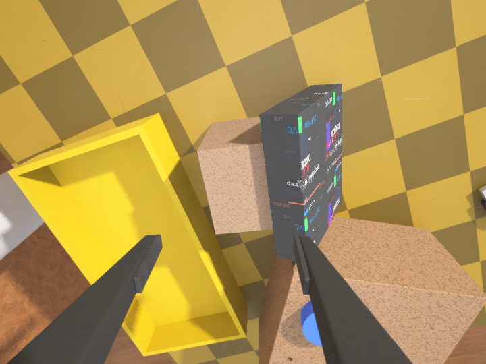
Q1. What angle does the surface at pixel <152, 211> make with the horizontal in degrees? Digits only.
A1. 0

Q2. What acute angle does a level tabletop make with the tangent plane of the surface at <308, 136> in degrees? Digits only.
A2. 61

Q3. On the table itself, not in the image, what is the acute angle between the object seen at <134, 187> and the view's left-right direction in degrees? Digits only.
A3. 71

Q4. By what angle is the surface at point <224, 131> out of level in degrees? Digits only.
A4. 90

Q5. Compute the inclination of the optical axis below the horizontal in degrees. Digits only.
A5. 64

